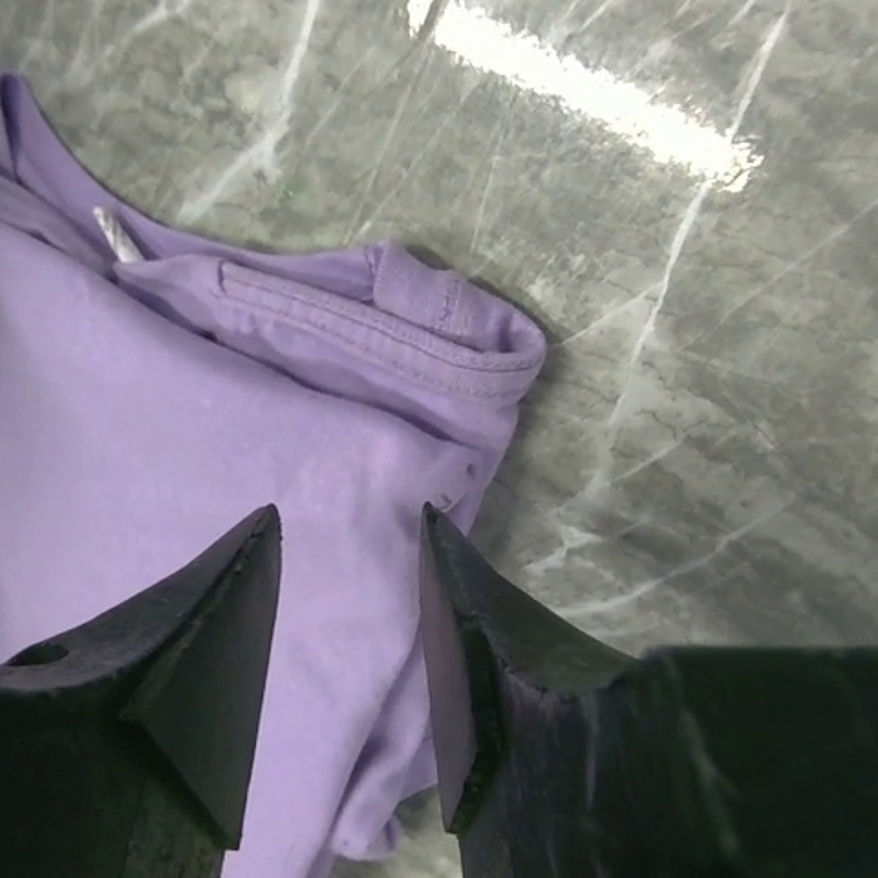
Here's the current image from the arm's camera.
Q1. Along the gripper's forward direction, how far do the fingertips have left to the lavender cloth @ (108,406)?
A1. Around 7.1 cm.

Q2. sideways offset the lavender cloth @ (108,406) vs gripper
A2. 7.9 cm left.

